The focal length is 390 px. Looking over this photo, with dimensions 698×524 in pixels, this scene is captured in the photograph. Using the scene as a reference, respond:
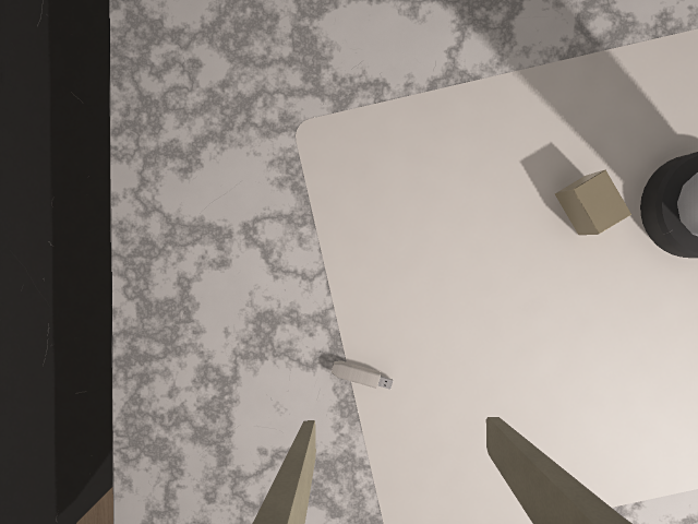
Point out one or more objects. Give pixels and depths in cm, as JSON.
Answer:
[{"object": "block", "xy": [592, 203], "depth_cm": 31.0}, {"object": "plug", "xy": [360, 374], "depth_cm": 33.6}]

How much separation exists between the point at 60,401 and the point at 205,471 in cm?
19.5

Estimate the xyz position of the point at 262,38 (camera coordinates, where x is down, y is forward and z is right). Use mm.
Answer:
(-193, 335, -75)

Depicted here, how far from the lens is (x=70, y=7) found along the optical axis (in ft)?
1.379

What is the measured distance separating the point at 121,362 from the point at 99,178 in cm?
25.2

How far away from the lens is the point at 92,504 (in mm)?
470

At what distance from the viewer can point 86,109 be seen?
17.67 inches

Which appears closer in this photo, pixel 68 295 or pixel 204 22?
pixel 204 22

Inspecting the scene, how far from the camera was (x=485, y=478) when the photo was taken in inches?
13.76

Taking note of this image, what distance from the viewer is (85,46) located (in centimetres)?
44.5

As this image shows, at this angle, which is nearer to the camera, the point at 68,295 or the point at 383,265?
the point at 383,265

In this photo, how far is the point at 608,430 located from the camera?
1.138 feet

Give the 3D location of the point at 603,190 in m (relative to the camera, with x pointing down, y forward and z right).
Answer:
(-0.057, 0.310, 0.204)

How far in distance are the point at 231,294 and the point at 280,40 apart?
22.4 cm

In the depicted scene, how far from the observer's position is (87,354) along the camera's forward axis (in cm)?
45.8

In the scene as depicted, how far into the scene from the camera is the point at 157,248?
0.343 m

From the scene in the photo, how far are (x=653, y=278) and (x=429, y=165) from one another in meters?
0.222
